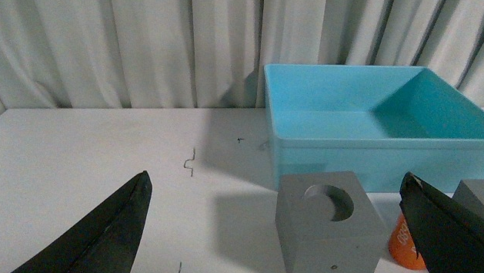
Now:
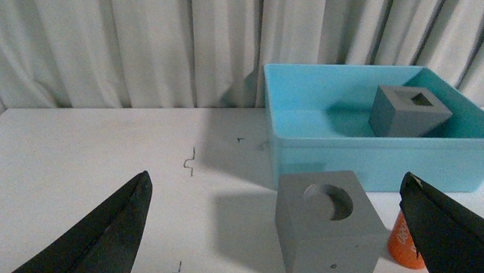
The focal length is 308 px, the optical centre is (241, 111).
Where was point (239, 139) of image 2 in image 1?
[239, 140]
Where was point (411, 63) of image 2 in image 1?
[411, 63]
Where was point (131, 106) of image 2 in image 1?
[131, 106]
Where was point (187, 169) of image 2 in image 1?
[187, 169]
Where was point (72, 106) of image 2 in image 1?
[72, 106]
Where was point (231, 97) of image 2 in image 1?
[231, 97]
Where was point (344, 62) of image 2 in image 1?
[344, 63]
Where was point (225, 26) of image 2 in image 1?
[225, 26]
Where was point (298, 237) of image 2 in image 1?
[298, 238]
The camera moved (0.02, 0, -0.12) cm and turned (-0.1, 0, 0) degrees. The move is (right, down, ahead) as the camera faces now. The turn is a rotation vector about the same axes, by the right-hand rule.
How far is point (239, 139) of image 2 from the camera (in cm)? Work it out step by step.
In image 1: (239, 140)
Lens distortion: small
Corrected for the turn = (239, 140) rotated by (0.1, 0, 0) degrees = (239, 139)
Shift in x = 239 − 239 = 0 px, too small to triangulate
Depth by eye ≈ 54.4 cm
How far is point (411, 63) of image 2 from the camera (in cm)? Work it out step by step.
In image 1: (411, 63)
Lens distortion: small
Corrected for the turn = (411, 63) rotated by (0.1, 0, 0) degrees = (411, 62)
Shift in y = 62 − 63 = -1 px, too small to triangulate
Depth by eye ≈ 59.5 cm
